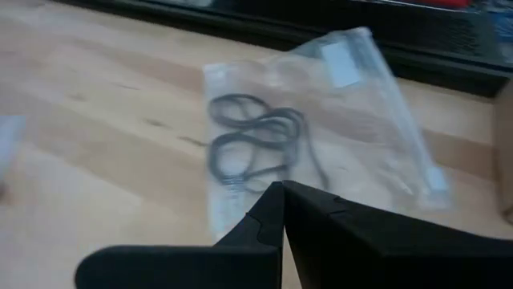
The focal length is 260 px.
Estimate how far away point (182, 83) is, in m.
0.245
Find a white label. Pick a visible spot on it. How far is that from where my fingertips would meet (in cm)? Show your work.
Where the fingertips would meet: at (283, 189), depth ≈ 10.9 cm
White label: at (341, 64), depth ≈ 21.9 cm
Forward = object depth - fingertip depth = 21.9 - 10.9 = 11.0 cm
Right of the fingertips ≈ 6.0 cm
Down from the fingertips ≈ -8.7 cm
Distance = √(forward² + right² + down²) = √(11.0² + 6.0² + (-8.7)²) = 15.3 cm
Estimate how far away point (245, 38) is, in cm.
27.2
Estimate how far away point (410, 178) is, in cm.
17.2
